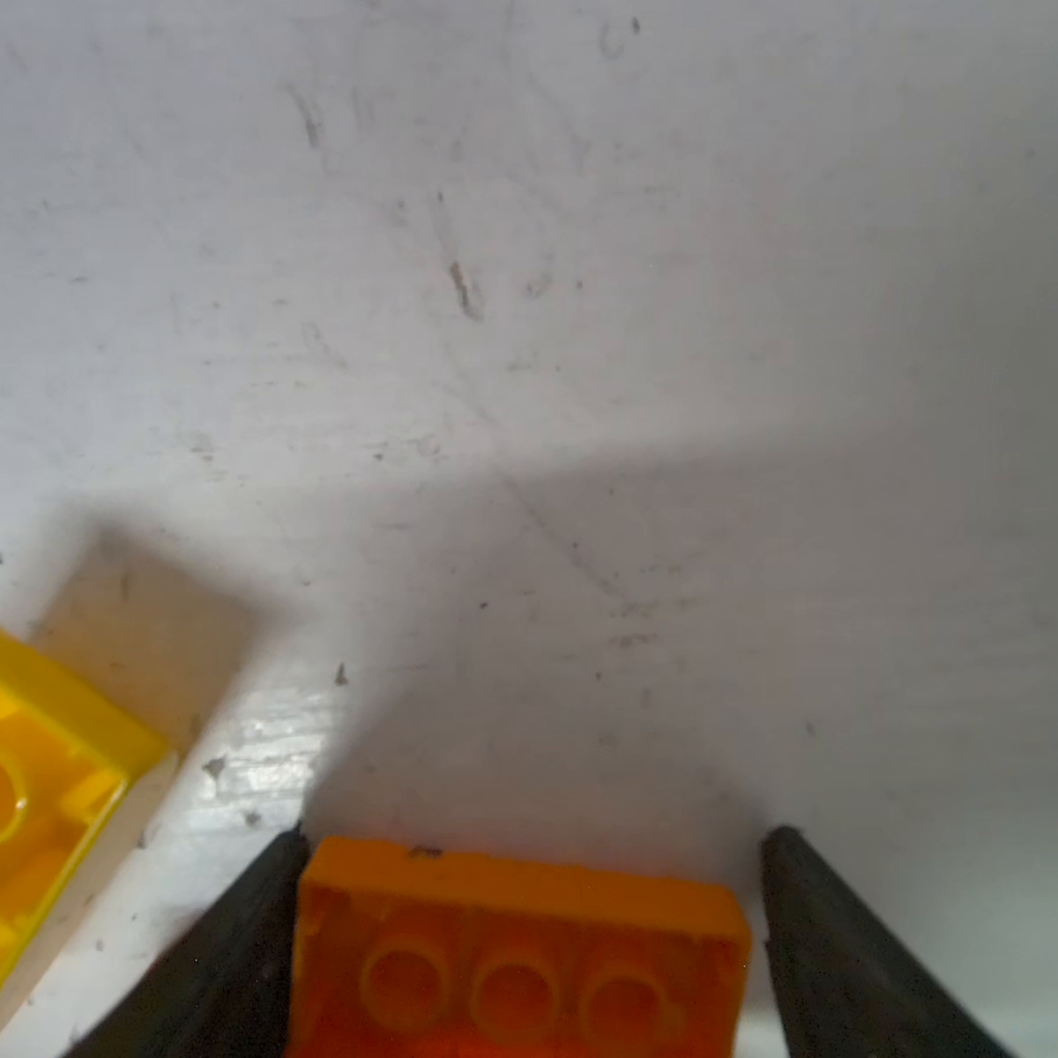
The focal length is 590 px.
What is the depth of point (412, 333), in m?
0.09
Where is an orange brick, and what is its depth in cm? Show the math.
Location: (519, 953)
Opposite edges: (294, 946), (745, 980)
Apparent size = √((745 − 294)² + (980 − 946)²) = 452 px
Actual size ≈ 6.4 cm
Distance from the camera = focal length × actual size / apparent size = 590 × 6.4 / 452 = 8.4 cm
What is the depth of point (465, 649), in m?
0.09
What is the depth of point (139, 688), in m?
0.09
